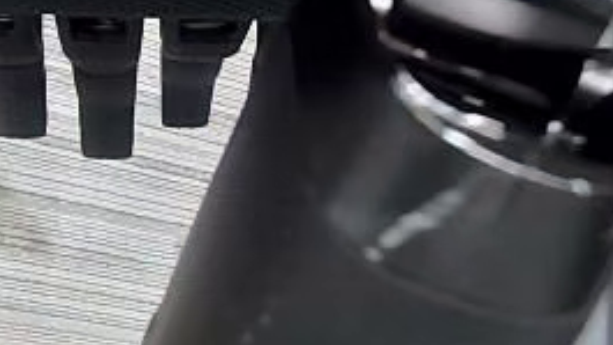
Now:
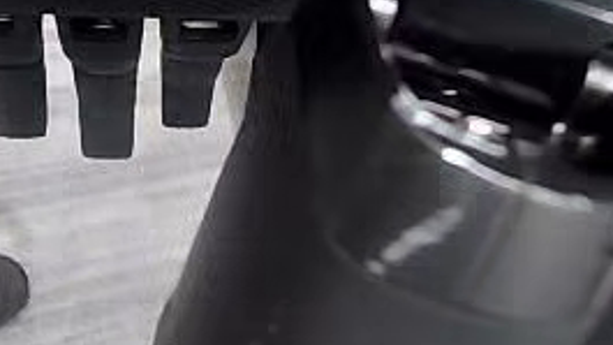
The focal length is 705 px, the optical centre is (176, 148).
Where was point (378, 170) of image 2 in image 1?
on the gripper
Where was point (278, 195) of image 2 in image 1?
on the gripper
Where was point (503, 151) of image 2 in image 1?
on the gripper
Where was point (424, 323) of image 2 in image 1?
on the gripper
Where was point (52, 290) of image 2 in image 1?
out of view
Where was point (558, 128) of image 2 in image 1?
on the gripper
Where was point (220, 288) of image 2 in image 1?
on the gripper
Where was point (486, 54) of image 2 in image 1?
on the gripper
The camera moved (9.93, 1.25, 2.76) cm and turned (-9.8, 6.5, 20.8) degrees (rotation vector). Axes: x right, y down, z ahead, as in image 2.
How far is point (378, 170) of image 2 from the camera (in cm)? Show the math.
Match in image 1: it moves with the camera, so can't triangulate
Depth ≈ 6.2 cm
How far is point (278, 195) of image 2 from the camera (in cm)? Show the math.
Match in image 1: it moves with the camera, so can't triangulate
Depth ≈ 7.0 cm
